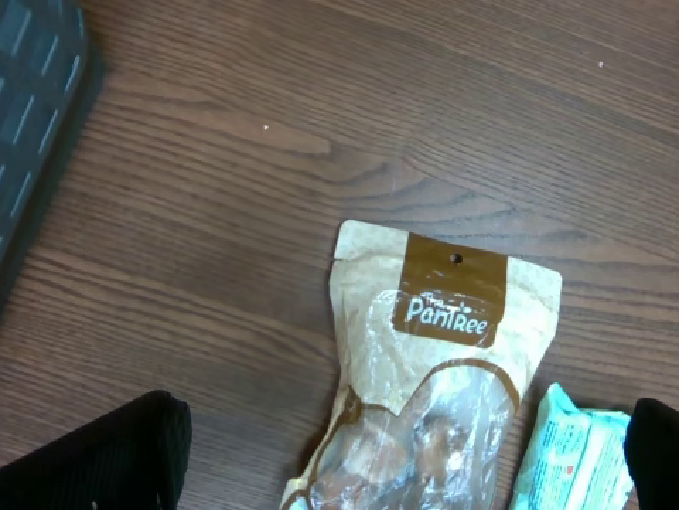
To get the snack bag at (447, 306) onto the teal packet at (573, 473), is the required image direction down or up? Down
Taking the teal packet at (573, 473) as reference, does the snack bag at (447, 306) lie to the right or left of it in the picture? Left
Along the gripper's pointing axis, does a displacement of 21 cm leave the fingertips short of the plane level with the teal packet at (573, 473)? No
